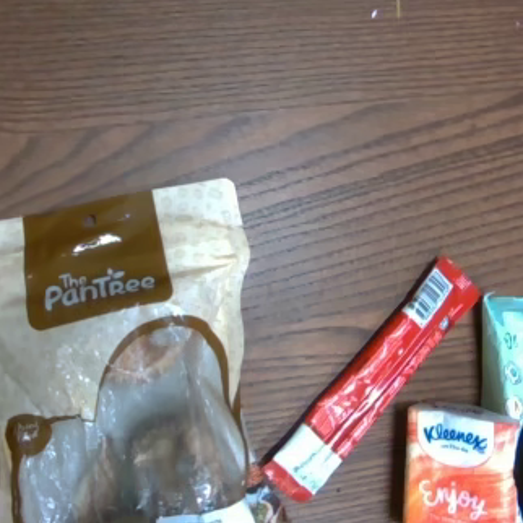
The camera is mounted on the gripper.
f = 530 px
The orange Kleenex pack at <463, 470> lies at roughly 266 millimeters from the camera.
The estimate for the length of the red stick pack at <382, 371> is 160 millimeters.
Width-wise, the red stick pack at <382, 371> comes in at 30 millimeters.
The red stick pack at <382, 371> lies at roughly 291 millimeters from the camera.
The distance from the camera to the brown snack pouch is 252 millimeters.
